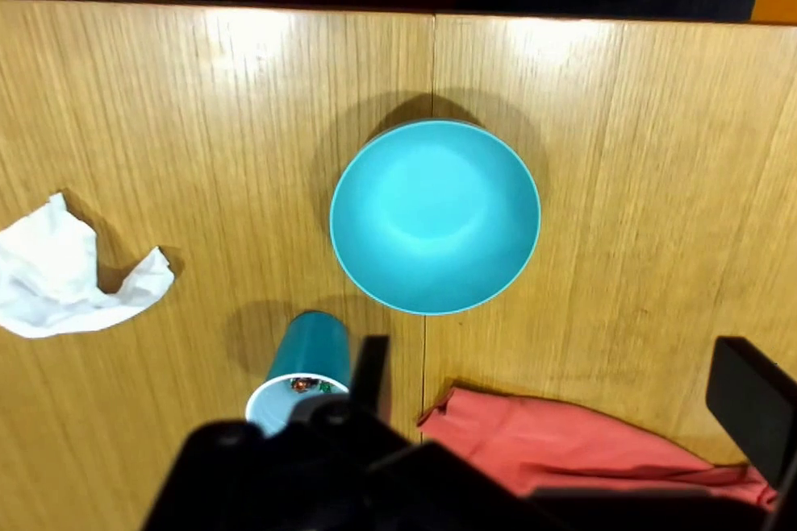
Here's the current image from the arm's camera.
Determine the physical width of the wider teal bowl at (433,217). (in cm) 18.1 cm
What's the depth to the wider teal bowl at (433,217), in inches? 21.9 in
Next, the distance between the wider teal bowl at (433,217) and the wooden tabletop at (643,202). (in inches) 8.2 in
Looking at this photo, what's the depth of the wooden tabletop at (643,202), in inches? 22.8 in
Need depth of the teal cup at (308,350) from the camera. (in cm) 54.9 cm
